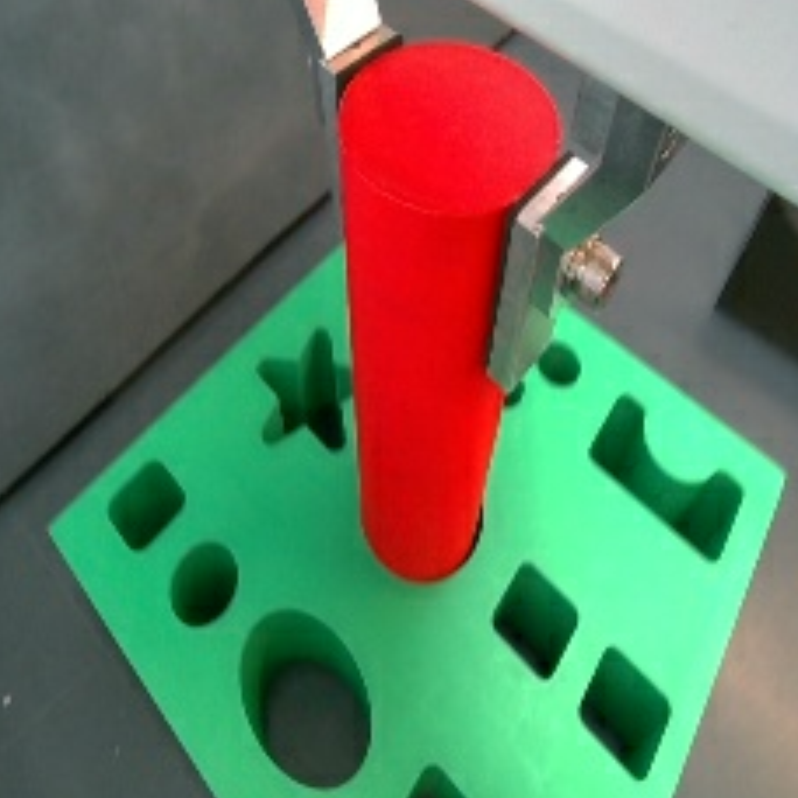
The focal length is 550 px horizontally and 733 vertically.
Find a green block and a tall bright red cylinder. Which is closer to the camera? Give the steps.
Green block: pixel (565, 673), depth ≈ 20.5 cm
Tall bright red cylinder: pixel (442, 145), depth ≈ 11.7 cm
Compare the depths: 11.7 < 20.5
Closer: tall bright red cylinder
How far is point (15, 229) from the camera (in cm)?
28.6
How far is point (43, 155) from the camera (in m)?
0.293
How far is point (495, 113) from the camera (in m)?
0.123
